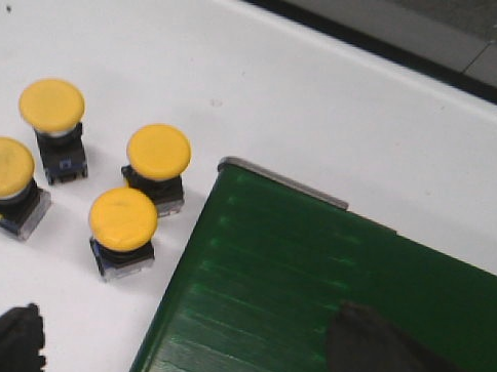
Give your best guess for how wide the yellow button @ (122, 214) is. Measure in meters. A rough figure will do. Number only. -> 0.04
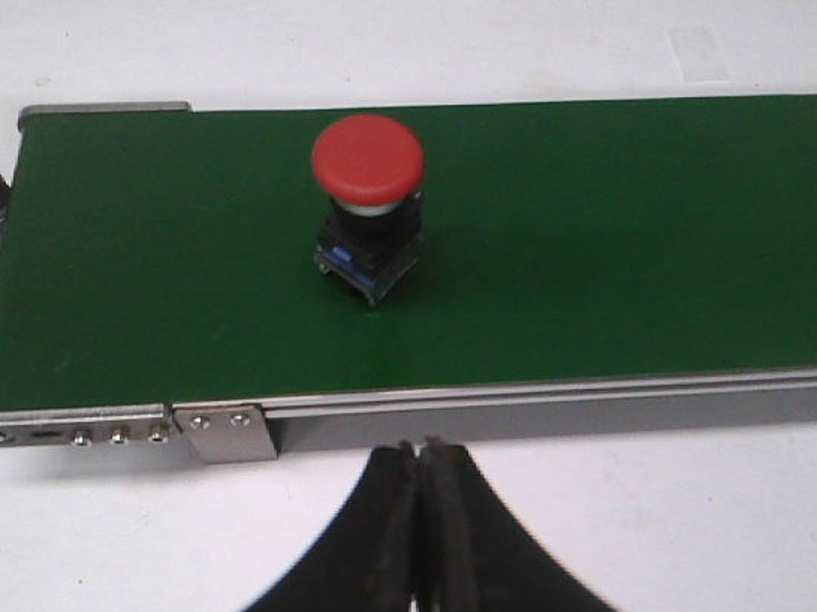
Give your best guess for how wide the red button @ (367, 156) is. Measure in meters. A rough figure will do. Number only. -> 0.04
